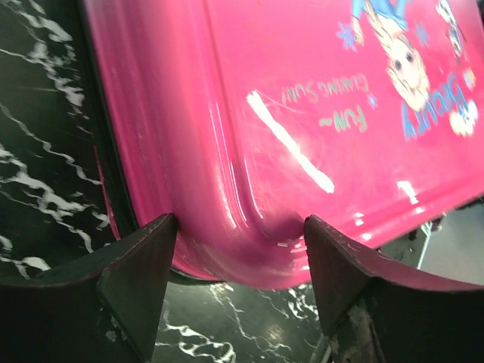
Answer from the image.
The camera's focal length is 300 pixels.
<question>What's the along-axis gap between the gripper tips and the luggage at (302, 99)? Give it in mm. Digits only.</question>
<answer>53</answer>
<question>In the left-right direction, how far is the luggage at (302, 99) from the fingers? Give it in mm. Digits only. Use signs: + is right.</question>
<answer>33</answer>
